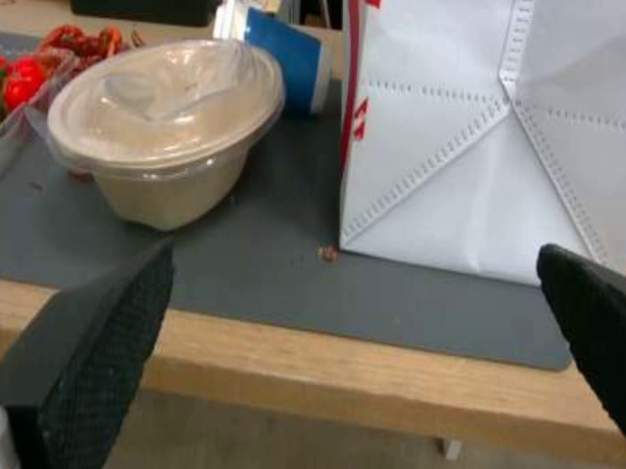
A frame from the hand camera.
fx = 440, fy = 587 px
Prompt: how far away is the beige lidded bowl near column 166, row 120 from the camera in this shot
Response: Approximately 29.8 centimeters.

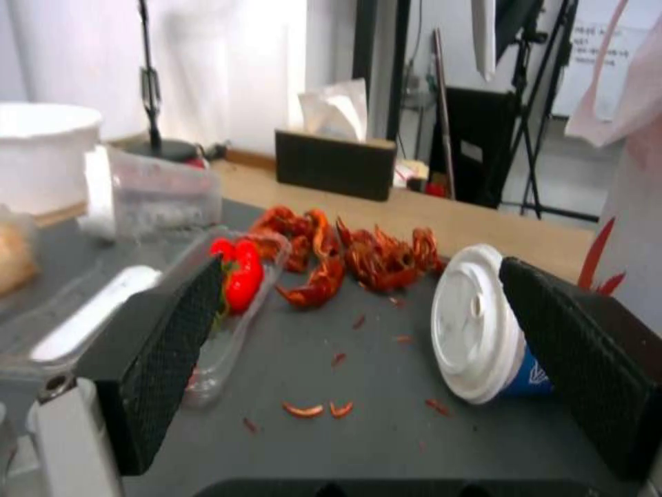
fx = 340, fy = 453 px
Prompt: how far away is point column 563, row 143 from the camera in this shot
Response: Approximately 239.4 centimeters.

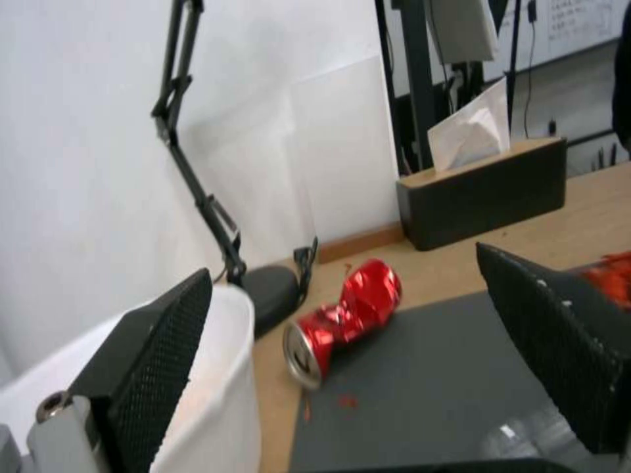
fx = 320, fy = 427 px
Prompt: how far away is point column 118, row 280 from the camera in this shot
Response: Approximately 68.5 centimeters.

